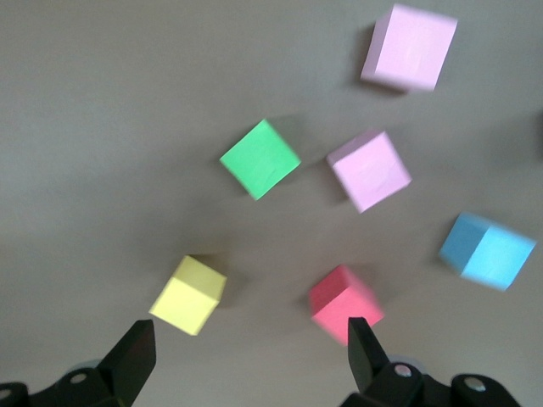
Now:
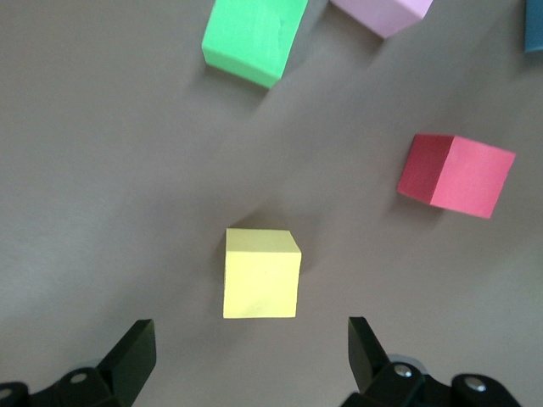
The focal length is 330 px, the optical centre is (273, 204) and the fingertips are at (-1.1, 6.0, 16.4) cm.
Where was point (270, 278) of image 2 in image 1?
[190, 305]
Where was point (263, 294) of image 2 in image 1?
[181, 312]
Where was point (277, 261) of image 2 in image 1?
[200, 298]
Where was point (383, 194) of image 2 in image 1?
[298, 290]
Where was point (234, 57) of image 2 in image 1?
[236, 174]
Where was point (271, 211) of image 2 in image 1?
[220, 259]
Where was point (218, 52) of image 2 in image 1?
[228, 166]
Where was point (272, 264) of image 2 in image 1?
[196, 298]
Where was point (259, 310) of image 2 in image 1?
[174, 320]
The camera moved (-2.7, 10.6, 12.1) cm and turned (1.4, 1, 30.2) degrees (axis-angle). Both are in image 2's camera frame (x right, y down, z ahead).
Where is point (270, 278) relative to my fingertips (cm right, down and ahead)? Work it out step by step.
In image 1: (190, 305)
Lens distortion: small
Without the rotation = (190, 305) rotated by (-1.4, -1, -30.2) degrees = (248, 344)
Shift in y = 344 - 278 = 66 px
Pixels from centre = 344 - 204 = 140 px
Depth = (focal length × move down - pixels from centre × move ahead) / shift = (330 × 10.6 - 140 × 12.1) / 66 = (3498 - 1694) / 66 = 1804 / 66 = 27.3 cm
Right of the camera = (x - centre x) × depth / focal length = (270 - 273) × 27.3 / 330 = -0.2 cm
Down from the camera = (y - centre y) × depth / focal length = (278 - 204) × 27.3 / 330 = 6.1 cm
From the fingertips = (right, down, depth) - fingertips = (-0.2, 6.1, 27.3) - (-1.1, 6.0, 16.4) = (0.9, 0.1, 10.9) cm
Between the fingers? no
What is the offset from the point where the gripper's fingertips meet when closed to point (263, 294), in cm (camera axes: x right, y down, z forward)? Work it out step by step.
In image 1: (181, 312)
Lens distortion: small
Without the rotation = (181, 312) rotated by (-1.4, -1, -30.2) degrees = (244, 355)
Shift in y = 355 - 294 = 61 px
Pixels from centre = 355 - 204 = 151 px
Depth = (focal length × move down - pixels from centre × move ahead) / shift = (330 × 10.6 - 151 × 12.1) / 61 = (3498 - 1827.1) / 61 = 1670.9 / 61 = 27.4 cm
Right of the camera = (x - centre x) × depth / focal length = (263 - 273) × 27.4 / 330 = -0.8 cm
Down from the camera = (y - centre y) × depth / focal length = (294 - 204) × 27.4 / 330 = 7.5 cm
From the fingertips = (right, down, depth) - fingertips = (-0.8, 7.5, 27.4) - (-1.1, 6.0, 16.4) = (0.3, 1.5, 11.0) cm
Between the fingers? no
